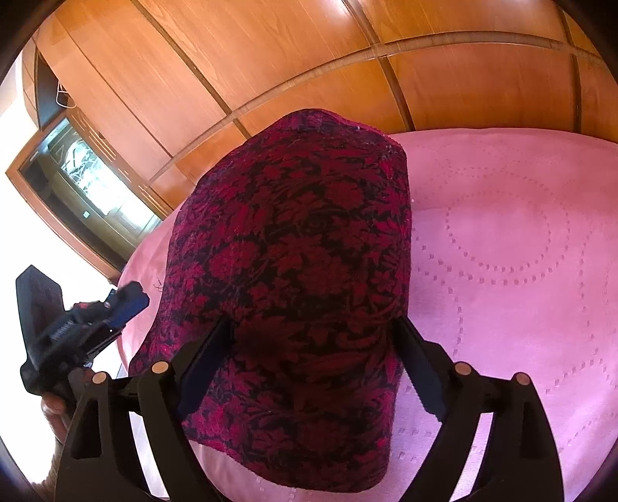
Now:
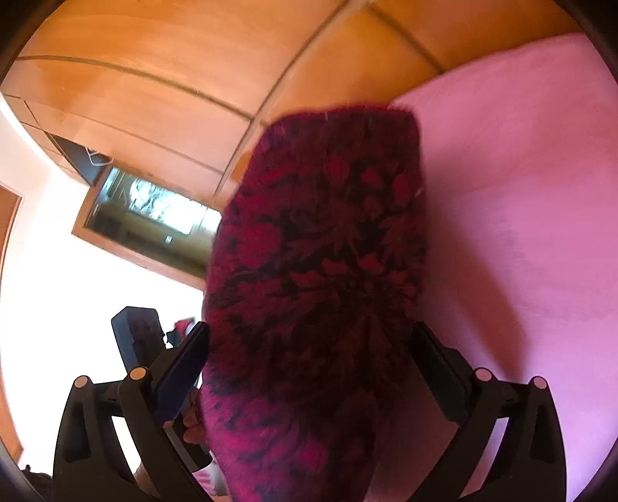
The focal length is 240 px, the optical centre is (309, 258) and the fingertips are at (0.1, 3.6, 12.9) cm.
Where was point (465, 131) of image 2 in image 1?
[428, 174]
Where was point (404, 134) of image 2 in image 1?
[401, 162]
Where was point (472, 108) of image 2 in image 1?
[436, 160]
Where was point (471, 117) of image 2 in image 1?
[434, 166]
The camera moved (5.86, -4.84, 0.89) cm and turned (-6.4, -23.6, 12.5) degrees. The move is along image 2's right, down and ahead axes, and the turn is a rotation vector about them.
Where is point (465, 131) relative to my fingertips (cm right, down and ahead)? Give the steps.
In image 1: (428, 174)
Lens distortion: too large to triangulate
Estimated depth ≈ 14.3 cm
Right of the camera ≈ 12.6 cm
Down from the camera ≈ -10.3 cm
From the fingertips = (right, down, depth) − fingertips = (12.6, -10.3, 14.3) − (0.1, 3.6, 12.9) = (12.5, -13.9, 1.4) cm
Between the fingers? no
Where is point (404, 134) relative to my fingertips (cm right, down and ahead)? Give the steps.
In image 1: (401, 162)
Lens distortion: significant, but it mostly cancels in the depth
With the camera's turn undone = (401, 162) rotated by (6.4, 23.6, -12.5) degrees = (518, 57)
Disparity in x = 518 − 404 = 114 px
Pixels from centre = 518 − 309 = 209 px
Depth = (focal length × move right − pixels from centre × move ahead) / disparity = (240 × 5.86 − 209 × 0.89) / 114 = (1406.4 − 186.01) / 114 = 1220.39 / 114 = 10.7 cm
Right of the camera ≈ 5.0 cm
Down from the camera ≈ -6.6 cm
From the fingertips = (right, down, depth) − fingertips = (5.0, -6.6, 10.7) − (0.1, 3.6, 12.9) = (4.9, -10.2, -2.2) cm
Between the fingers? no
